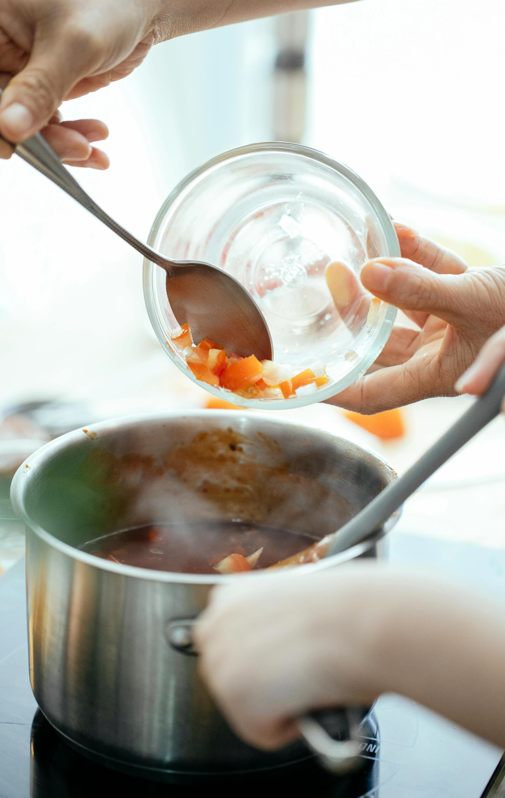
Q: Estimate the distance between the camera and the glass bowl rim at pixel (388, 234). I need it in centimetres. Round it.
A: 52 centimeters.
Q: Estimate the distance between the camera and the clear glass bowl at pixel (283, 257). I need it in centimetres. Round it.
A: 57 centimeters.
Q: Estimate the distance between the camera and pixel (385, 603). I need it in centimetres. Round it.
A: 37 centimeters.
Q: Estimate the distance between the camera and pixel (355, 464). I need it in centimetres. Round it.
A: 54 centimeters.
Q: Estimate the distance between the camera and pixel (257, 443). I need it in centimetres. Round it.
A: 59 centimeters.
Q: Estimate the distance between the camera and pixel (399, 641). I need it in centimetres. Round it.
A: 37 centimeters.
Q: Between the clear glass bowl at pixel (283, 257) and the glass bowl rim at pixel (388, 234), how far is it? I need it in centimetres. Round it.
A: 7 centimeters.
